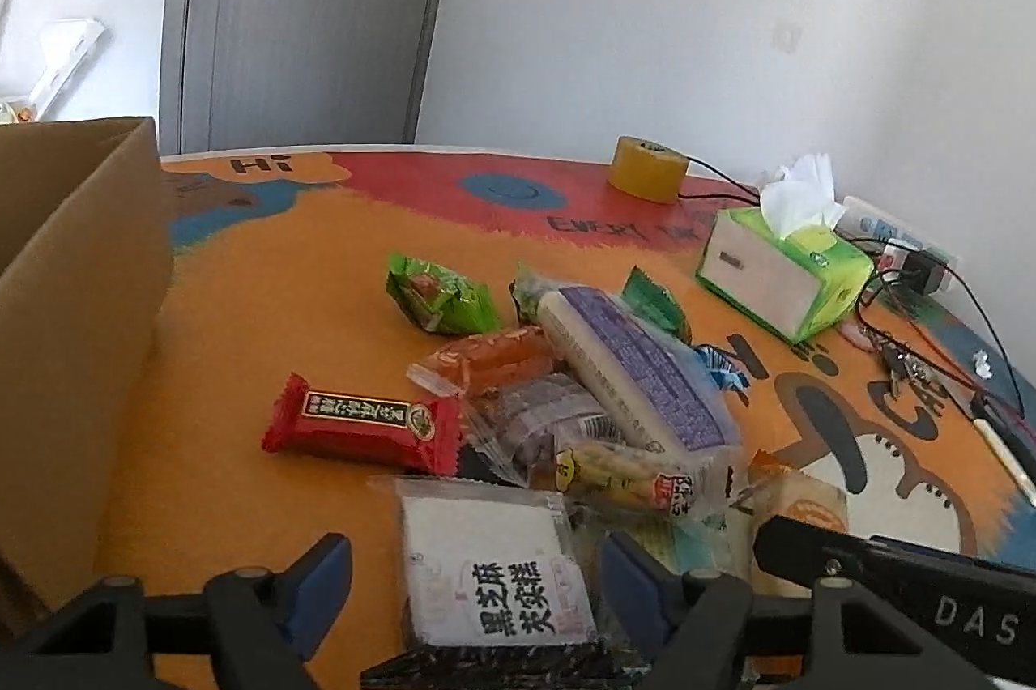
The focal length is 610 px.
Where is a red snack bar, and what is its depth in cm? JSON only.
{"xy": [393, 433], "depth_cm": 21.5}
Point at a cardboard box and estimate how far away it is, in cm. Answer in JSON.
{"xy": [19, 404], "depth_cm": 10.6}
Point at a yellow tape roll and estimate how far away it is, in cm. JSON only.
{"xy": [649, 170], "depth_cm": 56.4}
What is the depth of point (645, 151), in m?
0.561
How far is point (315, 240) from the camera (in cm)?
36.0
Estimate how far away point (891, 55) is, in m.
0.599
